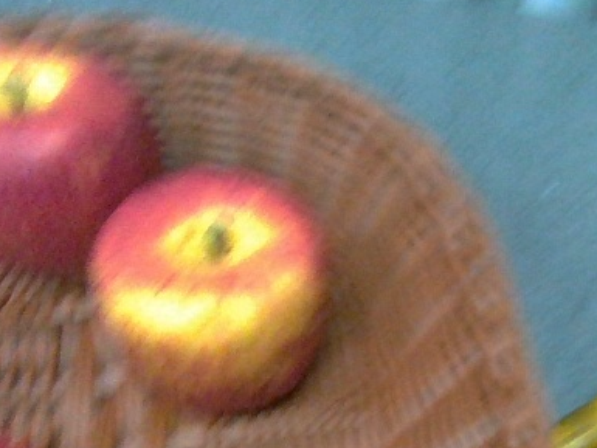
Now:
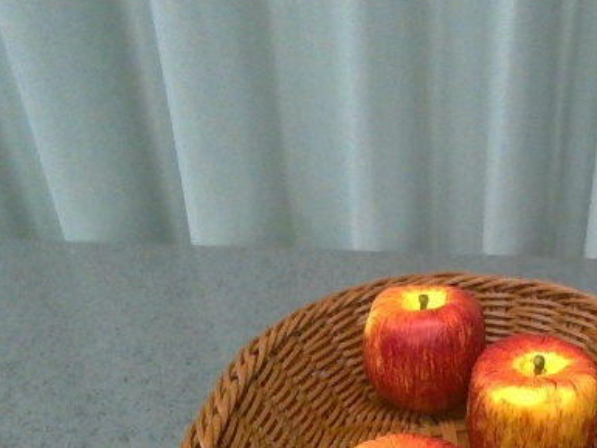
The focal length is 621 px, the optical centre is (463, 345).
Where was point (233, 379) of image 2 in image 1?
out of view
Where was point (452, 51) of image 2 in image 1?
out of view
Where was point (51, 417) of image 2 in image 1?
out of view
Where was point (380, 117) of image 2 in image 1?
out of view
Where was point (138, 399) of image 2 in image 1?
out of view
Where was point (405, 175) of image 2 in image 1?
out of view
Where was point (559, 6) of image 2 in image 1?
out of view
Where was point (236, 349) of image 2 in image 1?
out of view
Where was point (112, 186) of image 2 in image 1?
out of view
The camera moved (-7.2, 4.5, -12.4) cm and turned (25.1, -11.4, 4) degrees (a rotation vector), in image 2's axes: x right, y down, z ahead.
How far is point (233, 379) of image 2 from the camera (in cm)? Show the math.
Same point in image 1: out of view, so can't triangulate
Depth ≈ 30.1 cm
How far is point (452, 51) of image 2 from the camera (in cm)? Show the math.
Same point in image 1: out of view, so can't triangulate
Depth ≈ 57.0 cm
